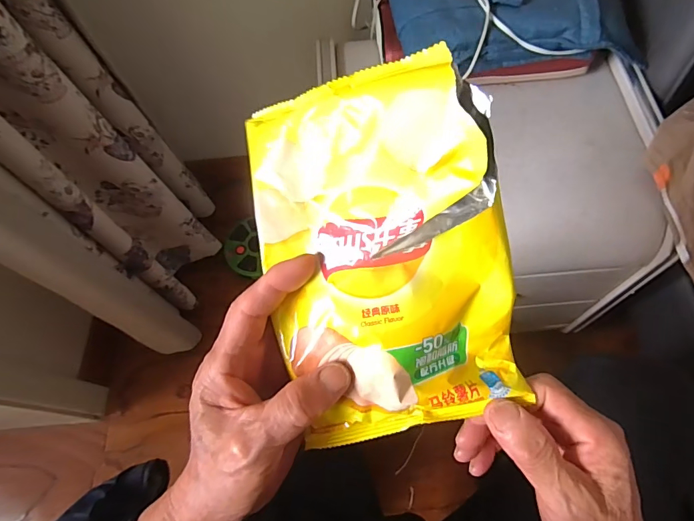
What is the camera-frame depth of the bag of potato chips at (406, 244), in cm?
23.6
